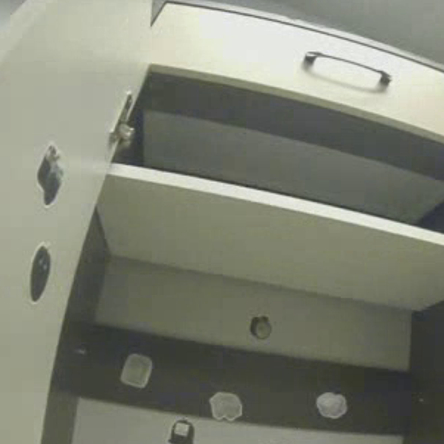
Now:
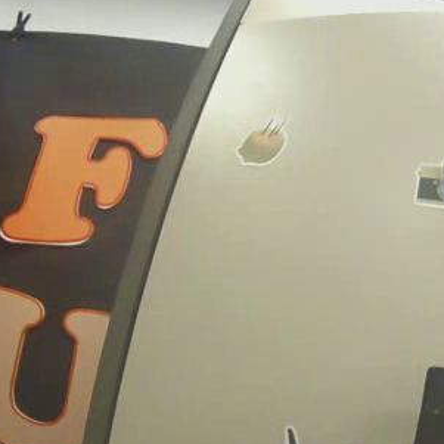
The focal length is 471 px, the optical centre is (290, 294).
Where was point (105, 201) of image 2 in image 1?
hidden
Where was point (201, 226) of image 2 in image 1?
moved
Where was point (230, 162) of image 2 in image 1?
moved
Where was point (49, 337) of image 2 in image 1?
out of view
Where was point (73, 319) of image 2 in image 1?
out of view
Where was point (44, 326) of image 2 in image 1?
out of view
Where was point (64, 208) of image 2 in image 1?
out of view
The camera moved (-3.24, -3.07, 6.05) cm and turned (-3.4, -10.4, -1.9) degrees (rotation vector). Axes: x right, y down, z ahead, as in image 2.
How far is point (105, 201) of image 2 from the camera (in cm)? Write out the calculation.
Match in image 1: hidden, so can't triangulate
Depth by eye ≈ 78.6 cm
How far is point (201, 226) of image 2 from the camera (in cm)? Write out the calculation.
Match in image 1: it moved, so can't triangulate
Depth by eye ≈ 34.2 cm
